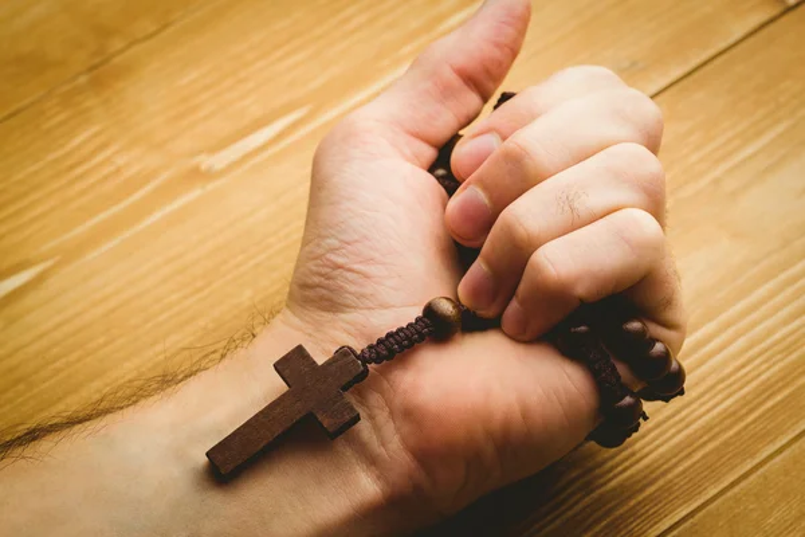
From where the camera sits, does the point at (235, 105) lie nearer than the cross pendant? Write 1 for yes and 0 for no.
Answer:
0
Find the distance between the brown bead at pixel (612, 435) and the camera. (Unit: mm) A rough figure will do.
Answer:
It's about 327 millimetres away.
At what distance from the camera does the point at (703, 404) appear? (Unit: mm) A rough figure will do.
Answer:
Roughly 357 millimetres.
